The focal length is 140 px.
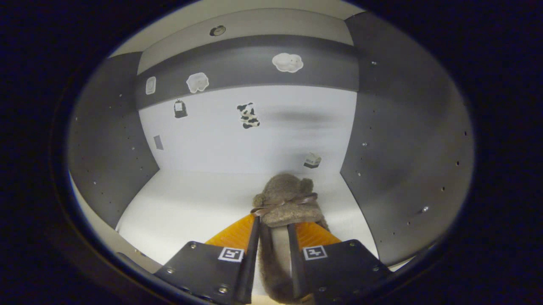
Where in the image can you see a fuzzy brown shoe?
(285, 203)

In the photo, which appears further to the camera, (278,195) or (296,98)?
(296,98)

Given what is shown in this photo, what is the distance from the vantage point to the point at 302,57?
0.159 metres

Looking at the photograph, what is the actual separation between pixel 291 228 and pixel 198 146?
25.2 centimetres

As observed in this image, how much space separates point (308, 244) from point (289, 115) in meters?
0.208

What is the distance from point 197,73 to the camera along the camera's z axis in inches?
6.71

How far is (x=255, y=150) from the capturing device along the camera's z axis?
0.260 m

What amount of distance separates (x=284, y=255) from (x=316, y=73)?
26.8 cm

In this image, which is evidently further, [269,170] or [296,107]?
[269,170]

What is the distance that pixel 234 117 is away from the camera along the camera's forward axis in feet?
0.733

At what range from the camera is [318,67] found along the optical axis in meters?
0.166

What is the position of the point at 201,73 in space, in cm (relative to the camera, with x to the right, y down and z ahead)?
(-12.4, -16.3, 17.2)

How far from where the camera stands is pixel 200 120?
22.5 cm

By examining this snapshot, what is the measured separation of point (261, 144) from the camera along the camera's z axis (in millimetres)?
253

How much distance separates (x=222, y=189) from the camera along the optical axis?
263 mm

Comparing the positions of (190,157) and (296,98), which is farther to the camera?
(190,157)

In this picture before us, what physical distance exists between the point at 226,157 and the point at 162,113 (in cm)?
19.2

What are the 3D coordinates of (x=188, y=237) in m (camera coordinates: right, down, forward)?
(-0.134, 0.147, 0.148)
